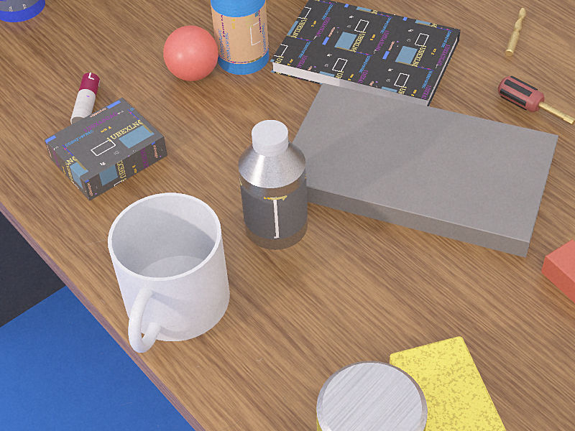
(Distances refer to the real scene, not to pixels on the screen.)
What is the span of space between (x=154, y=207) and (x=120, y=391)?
94.8 centimetres

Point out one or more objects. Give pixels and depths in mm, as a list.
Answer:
- bottle (273, 187): 813 mm
- screwdriver (527, 98): 964 mm

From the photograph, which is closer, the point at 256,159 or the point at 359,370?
the point at 359,370

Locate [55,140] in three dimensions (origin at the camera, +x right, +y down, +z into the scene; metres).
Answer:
(-0.223, -0.072, 0.937)

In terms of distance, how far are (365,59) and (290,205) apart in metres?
0.248

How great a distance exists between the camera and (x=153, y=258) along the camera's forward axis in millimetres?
863

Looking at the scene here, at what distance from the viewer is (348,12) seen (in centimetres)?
106.6

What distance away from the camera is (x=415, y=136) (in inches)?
36.64

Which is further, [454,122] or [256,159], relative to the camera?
[454,122]

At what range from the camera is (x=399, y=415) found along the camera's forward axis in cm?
64.3

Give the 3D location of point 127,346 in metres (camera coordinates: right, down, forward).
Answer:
(-0.136, 0.111, 0.827)

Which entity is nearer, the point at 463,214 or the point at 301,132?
the point at 463,214

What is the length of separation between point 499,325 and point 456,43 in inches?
14.26

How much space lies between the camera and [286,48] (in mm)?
1031

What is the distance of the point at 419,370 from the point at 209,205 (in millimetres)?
270

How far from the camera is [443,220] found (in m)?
0.862

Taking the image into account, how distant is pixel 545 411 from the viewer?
2.503ft

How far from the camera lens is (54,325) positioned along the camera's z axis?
178.7 centimetres
